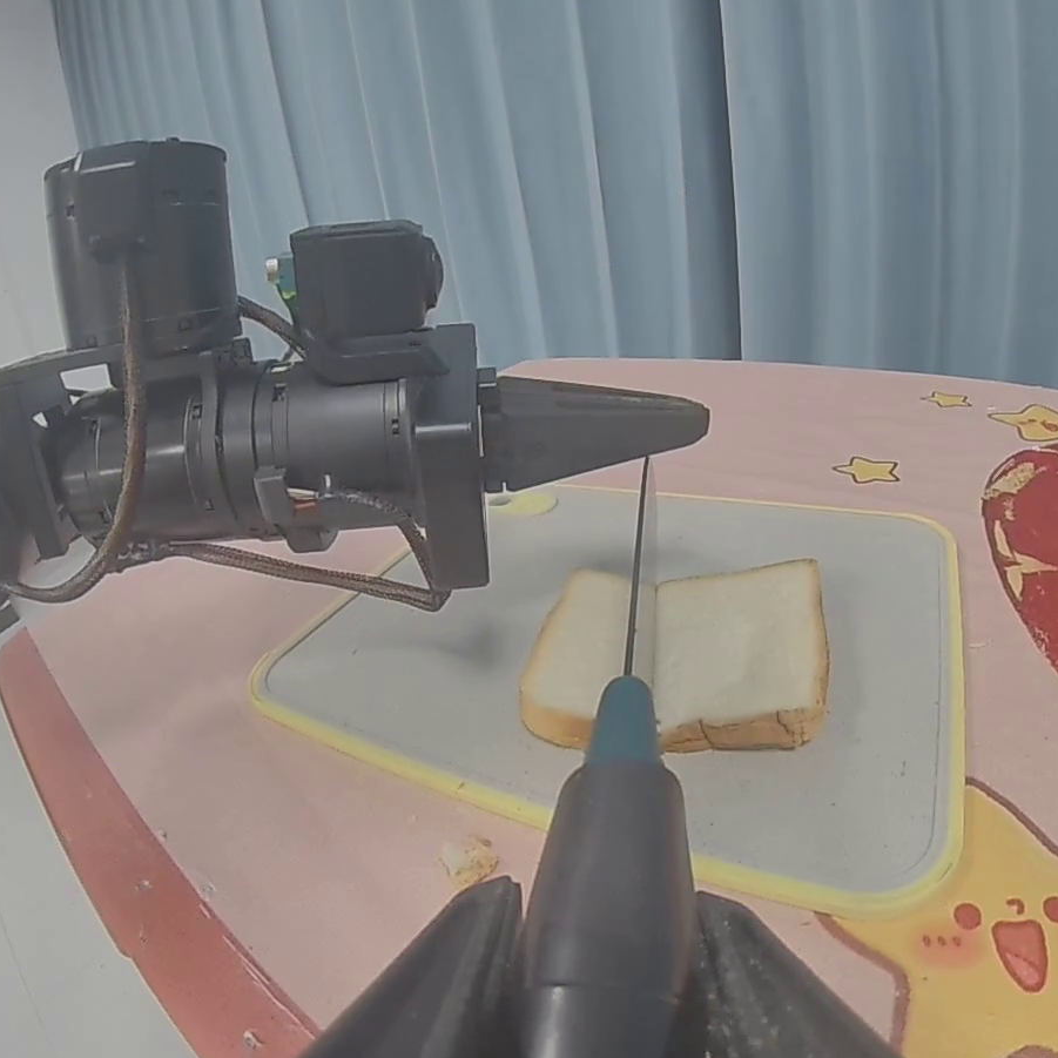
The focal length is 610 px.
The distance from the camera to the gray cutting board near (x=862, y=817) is 0.145m.
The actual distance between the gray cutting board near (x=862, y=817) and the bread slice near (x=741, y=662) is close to 0.059m.
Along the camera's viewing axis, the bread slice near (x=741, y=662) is 0.185m out.
